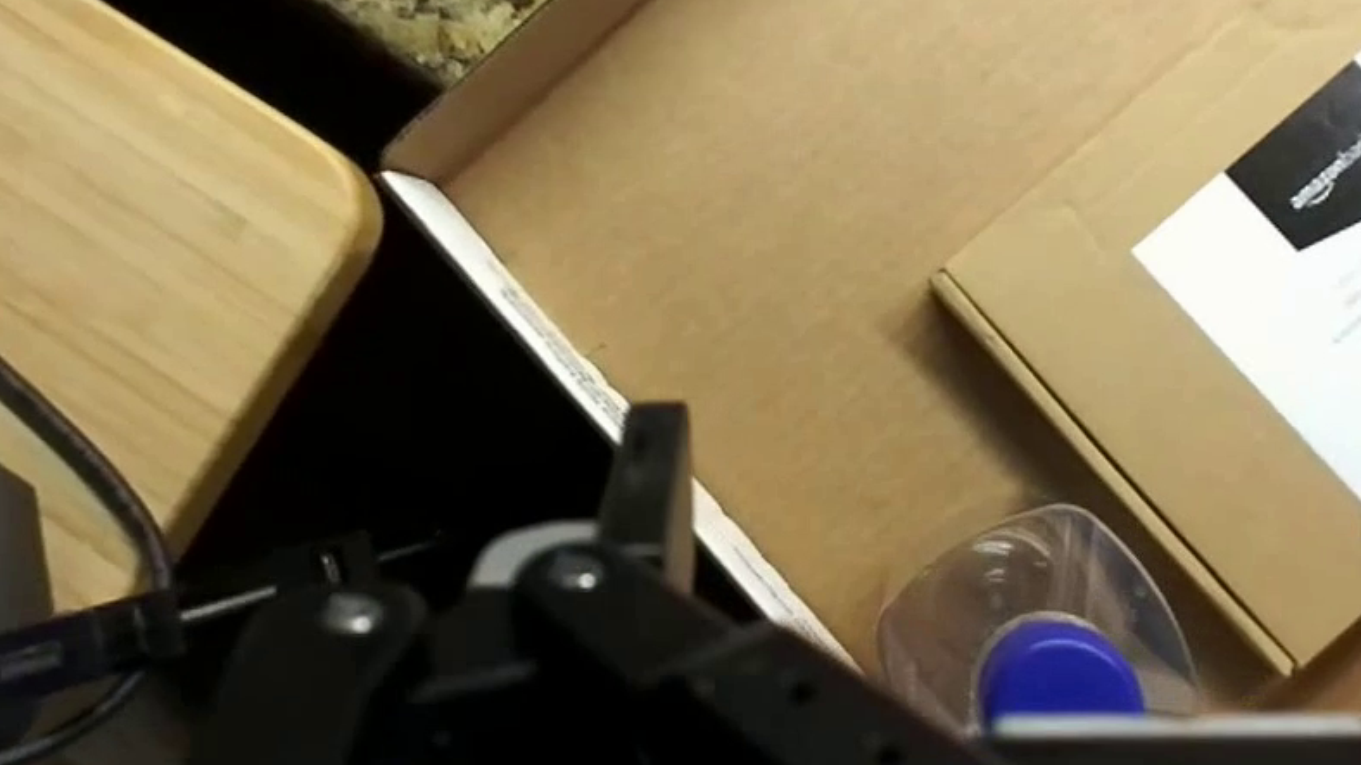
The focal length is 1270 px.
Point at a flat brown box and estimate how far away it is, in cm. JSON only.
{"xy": [1159, 436], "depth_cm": 38.8}
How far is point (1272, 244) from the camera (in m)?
0.392
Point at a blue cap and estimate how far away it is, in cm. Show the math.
Position in the image: (1064, 672)
Edges: (978, 673), (1127, 661)
Span in the image = √((1127 - 978)² + (673 - 661)²) = 149 px
True span ≈ 2.8 cm
Depth = focal length × true span / span in the image = 1270 × 2.8 / 149 = 23.9 cm
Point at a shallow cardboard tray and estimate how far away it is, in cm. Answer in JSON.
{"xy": [727, 158], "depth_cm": 43.4}
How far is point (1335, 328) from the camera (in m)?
0.388
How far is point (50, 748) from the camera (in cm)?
30.3
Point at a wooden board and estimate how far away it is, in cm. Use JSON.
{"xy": [92, 139], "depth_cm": 34.1}
